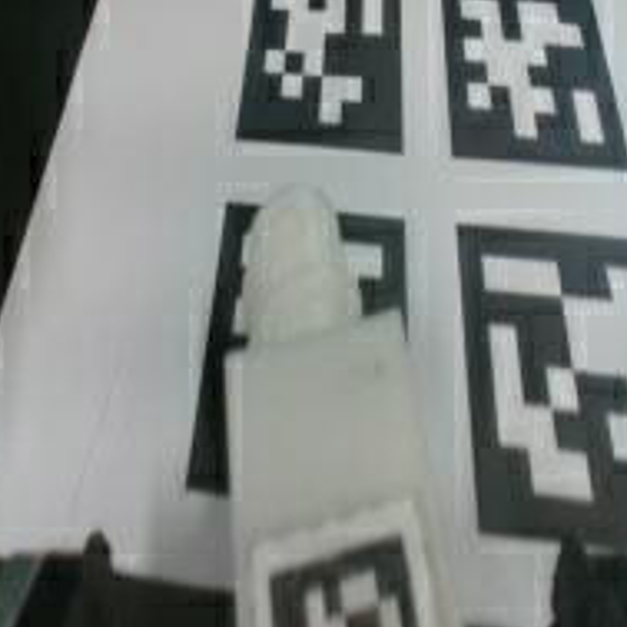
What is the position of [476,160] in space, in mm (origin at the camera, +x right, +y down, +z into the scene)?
(44, -23, 144)

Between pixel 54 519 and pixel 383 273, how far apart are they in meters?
0.08

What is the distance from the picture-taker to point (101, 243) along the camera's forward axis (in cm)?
13.4

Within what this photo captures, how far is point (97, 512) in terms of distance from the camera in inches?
4.24

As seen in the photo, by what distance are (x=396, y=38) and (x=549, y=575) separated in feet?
0.33

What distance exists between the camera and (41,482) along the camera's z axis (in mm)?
110

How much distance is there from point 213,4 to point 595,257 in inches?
4.69

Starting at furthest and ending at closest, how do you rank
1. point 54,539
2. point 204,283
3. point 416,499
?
1. point 204,283
2. point 54,539
3. point 416,499

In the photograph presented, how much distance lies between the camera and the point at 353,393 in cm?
8.3

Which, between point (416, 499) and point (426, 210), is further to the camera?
point (426, 210)

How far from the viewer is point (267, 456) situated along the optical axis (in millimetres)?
79

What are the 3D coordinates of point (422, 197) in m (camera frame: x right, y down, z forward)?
(0.029, -0.017, 0.139)

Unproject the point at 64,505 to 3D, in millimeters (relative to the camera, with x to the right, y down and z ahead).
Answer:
(-52, 23, 108)

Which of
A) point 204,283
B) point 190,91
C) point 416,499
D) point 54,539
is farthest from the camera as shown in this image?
point 190,91

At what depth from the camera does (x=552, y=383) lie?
11.9cm

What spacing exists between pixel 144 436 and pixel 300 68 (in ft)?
0.26

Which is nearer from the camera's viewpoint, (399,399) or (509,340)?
(399,399)

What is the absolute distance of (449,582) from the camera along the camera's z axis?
0.07 meters

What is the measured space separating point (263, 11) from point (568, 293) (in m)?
0.10

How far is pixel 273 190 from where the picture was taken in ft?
0.46

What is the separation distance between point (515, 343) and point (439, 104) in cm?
4.9

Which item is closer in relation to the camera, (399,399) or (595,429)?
(399,399)

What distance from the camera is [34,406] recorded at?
4.61 inches
